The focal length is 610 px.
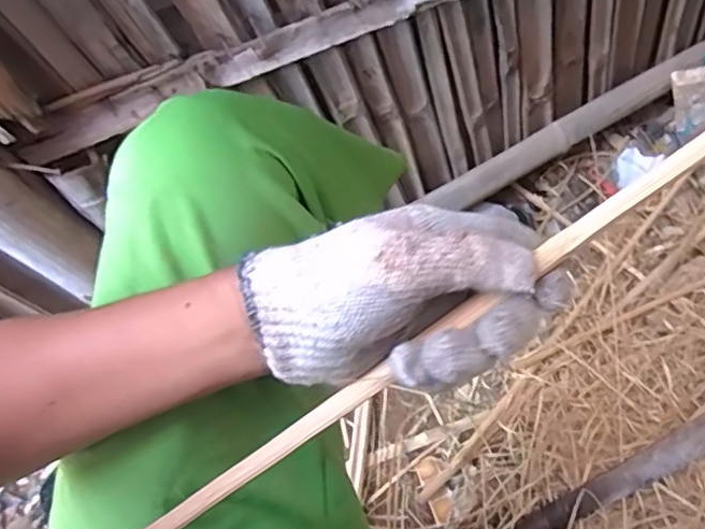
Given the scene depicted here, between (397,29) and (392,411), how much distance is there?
0.49m

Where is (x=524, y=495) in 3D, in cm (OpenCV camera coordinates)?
(21.2, 28.5, 70.9)

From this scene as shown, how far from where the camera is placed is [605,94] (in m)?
0.89

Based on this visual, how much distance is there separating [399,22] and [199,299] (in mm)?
441

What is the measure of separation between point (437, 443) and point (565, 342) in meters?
0.22

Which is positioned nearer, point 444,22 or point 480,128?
point 444,22

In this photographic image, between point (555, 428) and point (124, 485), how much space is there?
517 millimetres

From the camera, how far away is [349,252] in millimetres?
295

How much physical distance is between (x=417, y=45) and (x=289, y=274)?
48.5 cm

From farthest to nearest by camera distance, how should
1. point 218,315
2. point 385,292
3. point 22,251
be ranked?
point 22,251 → point 218,315 → point 385,292

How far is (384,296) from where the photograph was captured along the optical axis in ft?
0.93

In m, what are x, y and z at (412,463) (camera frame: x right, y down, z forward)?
(0.083, 0.267, 0.802)

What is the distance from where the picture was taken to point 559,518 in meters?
0.68

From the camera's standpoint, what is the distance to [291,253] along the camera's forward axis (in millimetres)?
310

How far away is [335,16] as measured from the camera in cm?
63.3

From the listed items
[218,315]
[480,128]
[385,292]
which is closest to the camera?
[385,292]

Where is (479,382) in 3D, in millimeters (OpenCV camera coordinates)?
(180, 165, 827)

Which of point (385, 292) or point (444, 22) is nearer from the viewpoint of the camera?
point (385, 292)

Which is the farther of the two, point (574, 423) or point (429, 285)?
point (574, 423)

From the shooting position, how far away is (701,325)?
0.73m

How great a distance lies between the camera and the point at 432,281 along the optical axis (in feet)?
0.93

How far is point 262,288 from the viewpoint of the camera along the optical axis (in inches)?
12.12

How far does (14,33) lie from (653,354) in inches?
28.97
